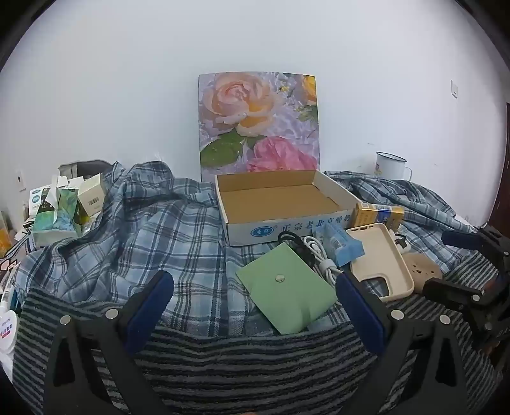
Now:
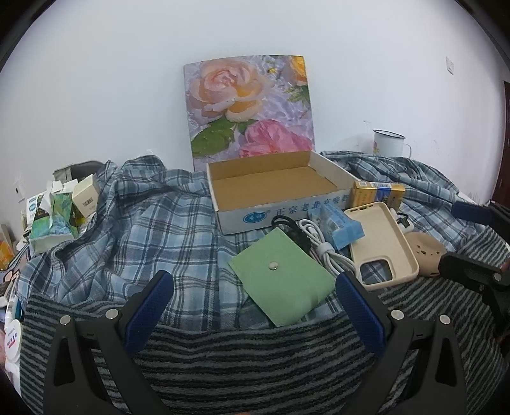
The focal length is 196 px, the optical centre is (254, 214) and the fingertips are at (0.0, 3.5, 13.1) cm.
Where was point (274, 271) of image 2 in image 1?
[280, 283]
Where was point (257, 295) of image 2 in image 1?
[263, 305]
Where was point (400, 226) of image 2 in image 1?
[398, 246]
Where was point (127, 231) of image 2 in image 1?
[132, 234]
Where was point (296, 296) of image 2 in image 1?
[300, 308]
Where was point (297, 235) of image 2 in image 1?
[302, 251]
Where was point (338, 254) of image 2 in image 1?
[339, 271]
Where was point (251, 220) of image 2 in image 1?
[258, 233]
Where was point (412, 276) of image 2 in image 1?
[407, 293]
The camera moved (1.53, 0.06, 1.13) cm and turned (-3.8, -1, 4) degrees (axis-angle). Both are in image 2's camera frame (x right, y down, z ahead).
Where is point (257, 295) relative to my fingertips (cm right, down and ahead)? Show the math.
In image 1: (263, 305)
Lens distortion: too large to triangulate
Estimated depth ≈ 17.0 cm
Right of the camera ≈ 0.3 cm
Down from the camera ≈ 7.4 cm
From the fingertips = (right, down, depth) - fingertips = (0.3, 7.4, 17.0) - (0.0, 3.5, 13.1) = (0.3, 3.9, 3.9) cm
Would closing now pinch that exact spot? no
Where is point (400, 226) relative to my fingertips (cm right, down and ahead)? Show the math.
In image 1: (398, 246)
Lens distortion: too large to triangulate
Estimated depth ≈ 21.0 cm
Right of the camera ≈ 19.7 cm
Down from the camera ≈ 1.5 cm
From the fingertips = (right, down, depth) - fingertips = (19.7, 1.5, 21.0) - (0.0, 3.5, 13.1) = (19.7, -2.0, 7.9) cm
Would closing now pinch that exact spot? no
